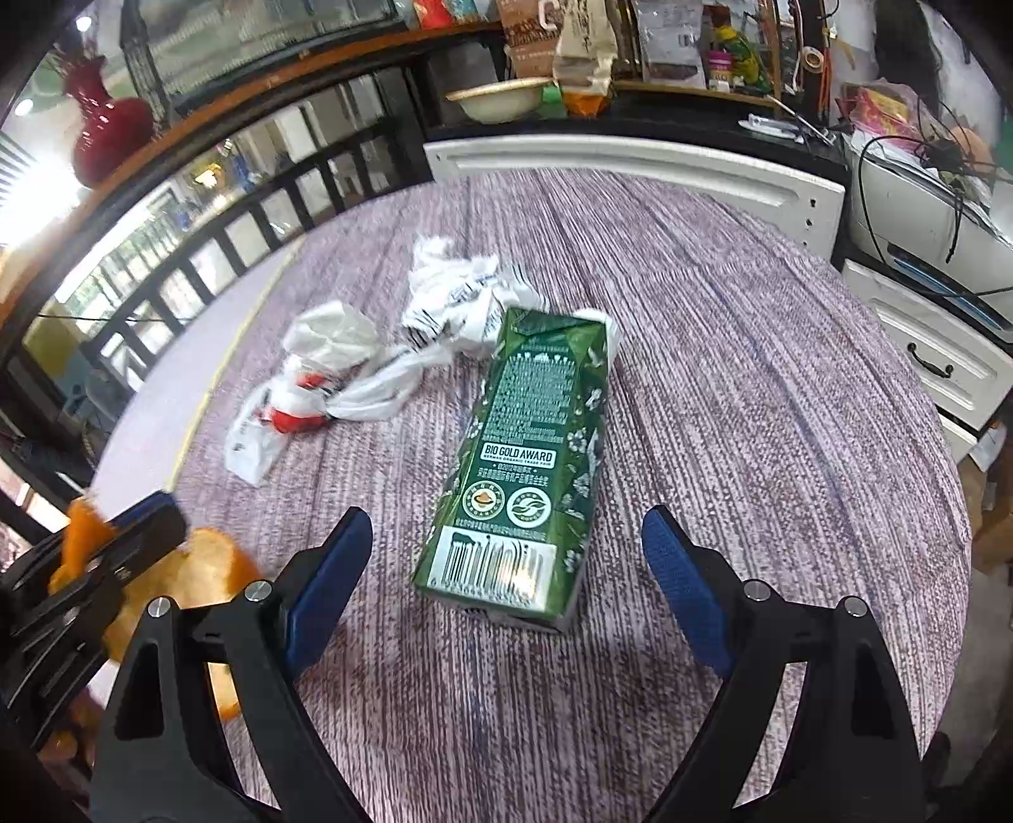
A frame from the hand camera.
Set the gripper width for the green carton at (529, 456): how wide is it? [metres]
Approximately 0.04 m.
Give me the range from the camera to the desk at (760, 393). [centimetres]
Its depth is about 17 cm.
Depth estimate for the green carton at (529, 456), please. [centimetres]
The green carton at (529, 456) sits about 11 cm away.
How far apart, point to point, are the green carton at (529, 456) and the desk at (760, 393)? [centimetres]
13 cm or so.
